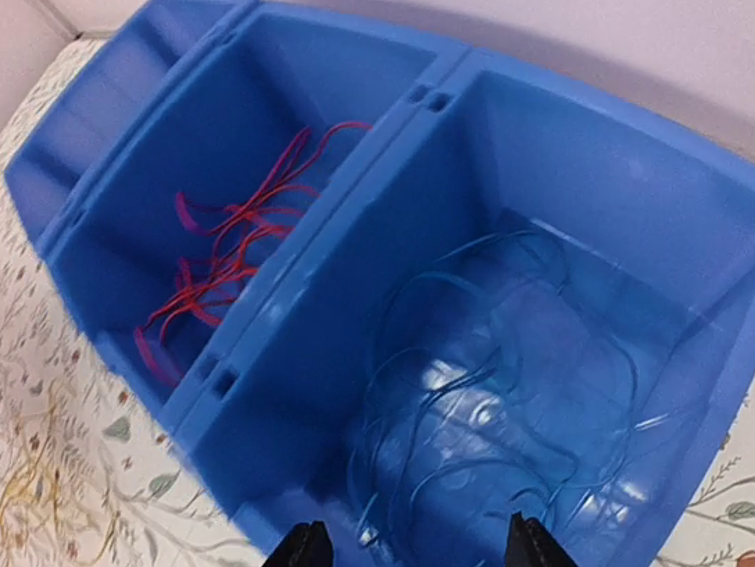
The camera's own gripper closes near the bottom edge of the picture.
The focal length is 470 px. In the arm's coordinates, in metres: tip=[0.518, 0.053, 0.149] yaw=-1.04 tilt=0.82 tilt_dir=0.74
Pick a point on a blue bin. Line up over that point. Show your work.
Blue bin: at (676, 239)
Going straight down, the gripper lands at: (476, 498)
Offset right in the picture ≈ 0.105 m
Offset up in the picture ≈ 0.105 m
Picture right, in the arm's axes = (cos(yaw), sin(yaw)) = (cos(-1.04), sin(-1.04)) = (0.506, -0.862)
Picture up, in the arm's axes = (-sin(yaw), cos(yaw)) = (0.862, 0.506)
Move = offset right · picture right + offset up · picture up = 0.105 · (0.506, -0.862) + 0.105 · (0.862, 0.506) = (0.144, -0.037) m
Goal = tip + move = (0.518, 0.053) + (0.144, -0.037) = (0.662, 0.016) m
Distance to move = √(0.144² + (-0.037)²) = 0.149 m
Lined up to begin with (within 0.02 m)? 0.149 ≥ 0.02, so no
